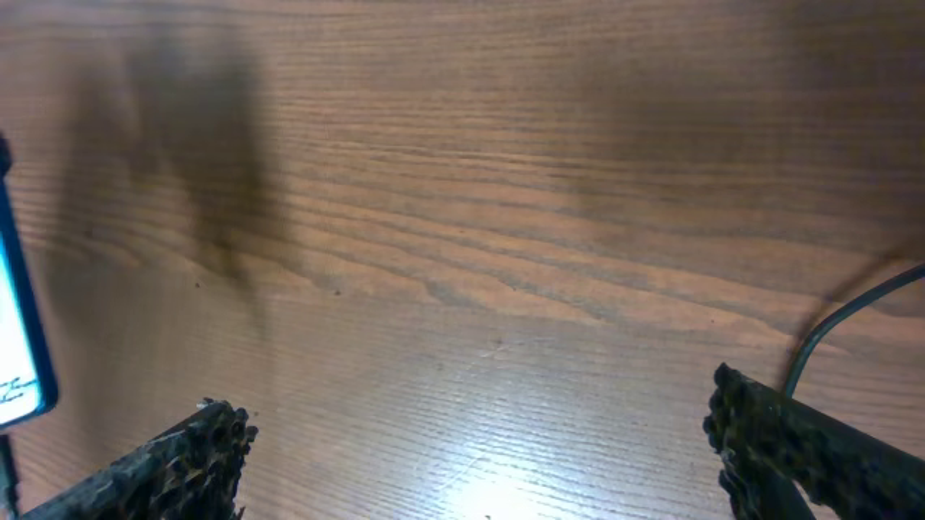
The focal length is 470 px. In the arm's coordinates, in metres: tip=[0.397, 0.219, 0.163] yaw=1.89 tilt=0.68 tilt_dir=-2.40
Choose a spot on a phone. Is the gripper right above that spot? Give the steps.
Phone: pixel (26, 374)
Where the gripper would land: (557, 377)
Gap right in the image ≈ -0.198 m
Gap up in the image ≈ 0.003 m
Image right, in the arm's axes = (cos(yaw), sin(yaw)) = (cos(1.89), sin(1.89)) = (-0.314, 0.949)
Image up, in the arm's axes = (-sin(yaw), cos(yaw)) = (-0.949, -0.314)
Move = gap right × image right + gap up × image up = -0.198 × (-0.314, 0.949) + 0.003 × (-0.949, -0.314) = (0.059, -0.189) m
New position = tip + move = (0.397, 0.219) + (0.059, -0.189) = (0.456, 0.030) m
Distance to move = √(0.059² + (-0.189)²) = 0.198 m
Lined up (within 0.02 m)? 0.198 ≥ 0.02, so no
